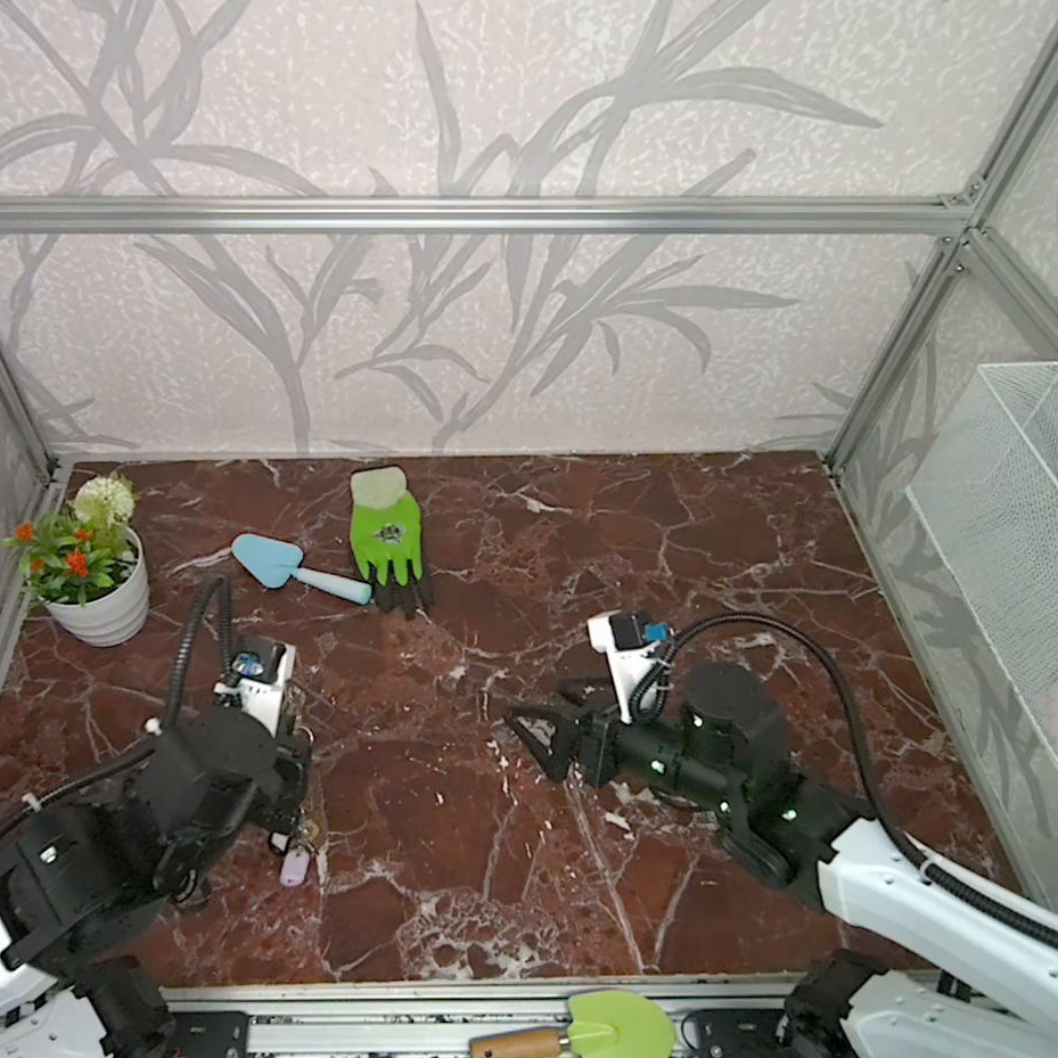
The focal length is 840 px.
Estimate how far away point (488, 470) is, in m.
1.221
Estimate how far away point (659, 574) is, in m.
1.101
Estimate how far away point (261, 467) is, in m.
1.230
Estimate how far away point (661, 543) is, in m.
1.134
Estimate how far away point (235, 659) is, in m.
0.583
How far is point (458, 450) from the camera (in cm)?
126.9
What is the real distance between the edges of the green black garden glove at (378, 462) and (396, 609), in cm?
24.1
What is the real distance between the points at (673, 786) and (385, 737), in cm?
36.2
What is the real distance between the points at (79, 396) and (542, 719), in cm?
83.4
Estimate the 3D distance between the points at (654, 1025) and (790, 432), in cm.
84.1
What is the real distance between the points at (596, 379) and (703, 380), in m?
0.151
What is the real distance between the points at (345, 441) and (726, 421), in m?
0.563
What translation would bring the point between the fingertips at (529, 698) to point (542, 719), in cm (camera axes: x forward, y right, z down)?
-9.1, -0.2, -0.1
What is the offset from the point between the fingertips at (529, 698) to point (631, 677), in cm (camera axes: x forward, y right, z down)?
-7.1, 7.7, -3.2
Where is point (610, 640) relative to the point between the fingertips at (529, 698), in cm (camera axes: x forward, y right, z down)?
-7.2, 5.9, -6.4
